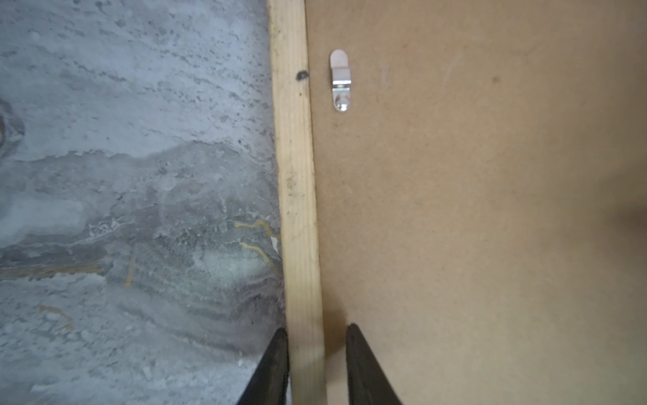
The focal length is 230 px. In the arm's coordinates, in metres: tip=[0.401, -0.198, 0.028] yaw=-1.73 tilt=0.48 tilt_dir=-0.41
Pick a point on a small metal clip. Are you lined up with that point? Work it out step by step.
Small metal clip: at (340, 68)
Spot straight below the gripper: (314, 340)
Gap right in the picture ~ 0.011 m
Gap up in the picture ~ 0.106 m
Picture right, in the arm's axes = (cos(yaw), sin(yaw)) = (cos(-1.73), sin(-1.73)) = (-0.159, -0.987)
Picture up, in the arm's axes = (-sin(yaw), cos(yaw)) = (0.987, -0.159)
Move = gap right * picture right + gap up * picture up = 0.011 * (-0.159, -0.987) + 0.106 * (0.987, -0.159) = (0.103, -0.028) m
Target = tip + move = (0.401, -0.198) + (0.103, -0.028) = (0.504, -0.226) m
Distance to move = sqrt(0.103**2 + (-0.028)**2) = 0.107 m
Lined up (within 0.02 m)? 0.107 >= 0.02, so no
